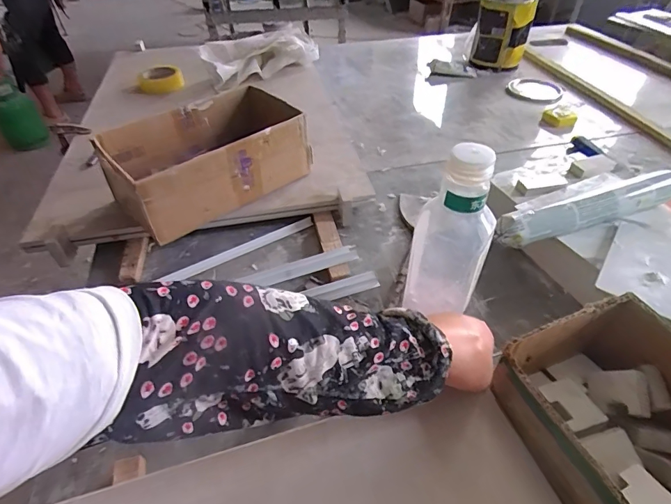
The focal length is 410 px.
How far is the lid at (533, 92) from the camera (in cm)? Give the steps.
Opposite edges: (506, 85), (562, 96)
True size ≈ 15.1 cm
Apparent size = √((562 − 506)² + (96 − 85)²) = 57 px
Distance = focal length × true size / apparent size = 410 × 15.1 / 57 = 108.6 cm
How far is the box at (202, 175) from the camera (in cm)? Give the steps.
Opposite edges: (112, 196), (305, 122)
True size ≈ 33.9 cm
Apparent size = √((305 − 112)² + (196 − 122)²) = 207 px
Distance = focal length × true size / apparent size = 410 × 33.9 / 207 = 67.1 cm
